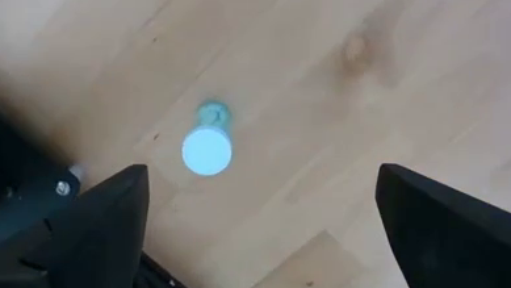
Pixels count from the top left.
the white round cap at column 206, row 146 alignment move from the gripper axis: 1.8 centimeters to the left; 3.9 centimeters down.
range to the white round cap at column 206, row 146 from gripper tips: 12.0 centimeters.
